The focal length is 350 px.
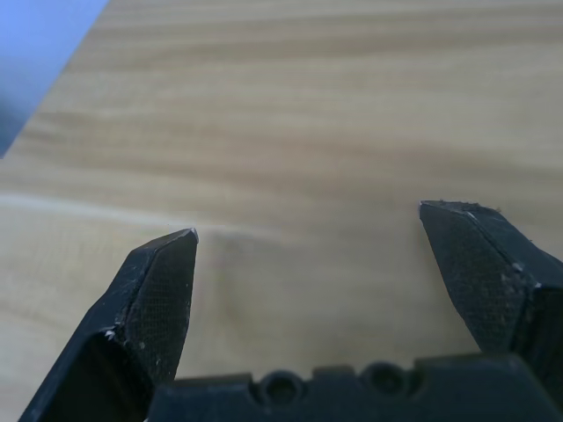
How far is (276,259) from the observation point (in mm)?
115

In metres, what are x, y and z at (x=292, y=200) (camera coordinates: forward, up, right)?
(0.126, 0.004, 0.004)

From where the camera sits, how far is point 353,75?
0.490ft

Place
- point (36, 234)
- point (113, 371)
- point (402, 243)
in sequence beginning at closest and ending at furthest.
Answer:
point (113, 371), point (402, 243), point (36, 234)

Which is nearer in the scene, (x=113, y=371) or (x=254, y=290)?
(x=113, y=371)

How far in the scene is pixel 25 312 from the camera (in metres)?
0.127

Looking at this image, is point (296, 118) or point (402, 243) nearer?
point (402, 243)

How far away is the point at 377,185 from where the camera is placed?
12.1 cm

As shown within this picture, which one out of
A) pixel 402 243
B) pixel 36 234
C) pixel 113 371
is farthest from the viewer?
pixel 36 234

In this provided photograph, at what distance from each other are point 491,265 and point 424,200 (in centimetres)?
4.6

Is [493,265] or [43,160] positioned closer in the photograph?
[493,265]

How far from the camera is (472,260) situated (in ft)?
0.250

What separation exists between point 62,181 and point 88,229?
0.035m

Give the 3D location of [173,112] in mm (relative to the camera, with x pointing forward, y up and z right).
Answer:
(164, 46, -52)

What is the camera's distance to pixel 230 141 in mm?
147

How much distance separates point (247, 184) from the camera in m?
0.134

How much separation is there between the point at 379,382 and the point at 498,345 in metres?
0.028

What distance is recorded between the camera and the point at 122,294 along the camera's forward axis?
0.222ft

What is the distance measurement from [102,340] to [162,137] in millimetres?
114

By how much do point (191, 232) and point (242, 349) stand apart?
0.123 ft

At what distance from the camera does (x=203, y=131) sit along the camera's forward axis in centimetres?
15.4

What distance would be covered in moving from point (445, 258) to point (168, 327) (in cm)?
7.0

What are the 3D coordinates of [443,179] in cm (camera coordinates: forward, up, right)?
(11.6, 1.0, 5.4)
